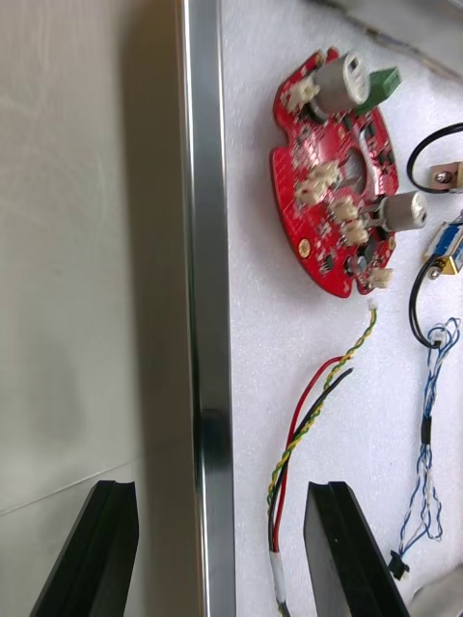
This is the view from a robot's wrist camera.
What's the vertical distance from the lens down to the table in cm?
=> 11.6 cm
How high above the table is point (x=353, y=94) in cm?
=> 2.8 cm
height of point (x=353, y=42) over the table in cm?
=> 0.0 cm
